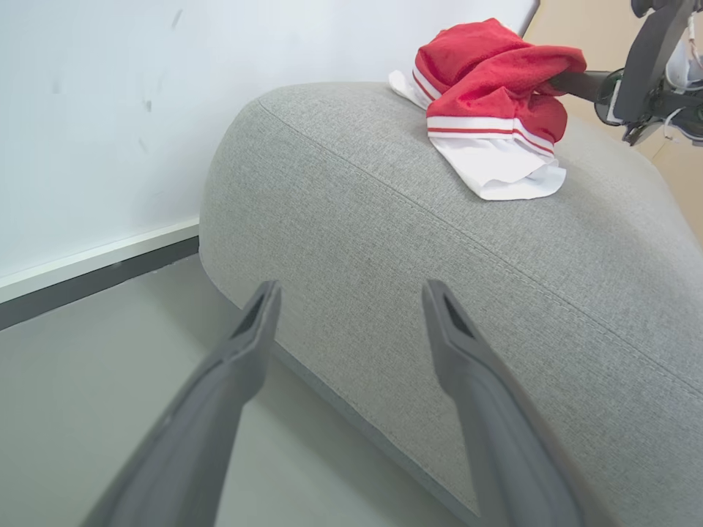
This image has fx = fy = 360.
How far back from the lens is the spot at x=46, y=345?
about 15.4 in
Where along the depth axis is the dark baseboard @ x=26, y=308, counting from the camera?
about 15.6 in
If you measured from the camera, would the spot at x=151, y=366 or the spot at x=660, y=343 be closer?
the spot at x=660, y=343
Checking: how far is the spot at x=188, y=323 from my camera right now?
about 19.2 in
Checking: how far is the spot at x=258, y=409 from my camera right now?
about 16.9 in
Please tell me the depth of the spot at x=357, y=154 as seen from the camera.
about 12.1 in
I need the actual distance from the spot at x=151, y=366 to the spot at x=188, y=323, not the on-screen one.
about 3.1 in
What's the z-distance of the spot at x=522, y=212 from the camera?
about 11.3 in
